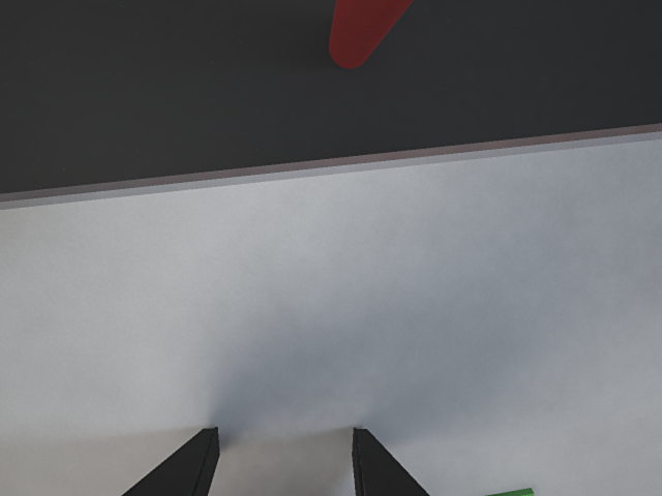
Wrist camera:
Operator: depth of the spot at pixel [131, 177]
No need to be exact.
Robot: ~91 cm
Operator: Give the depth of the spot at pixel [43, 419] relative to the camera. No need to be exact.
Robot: ~13 cm
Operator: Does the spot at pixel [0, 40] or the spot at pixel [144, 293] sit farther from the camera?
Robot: the spot at pixel [0, 40]
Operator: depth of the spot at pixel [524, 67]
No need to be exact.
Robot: ~87 cm
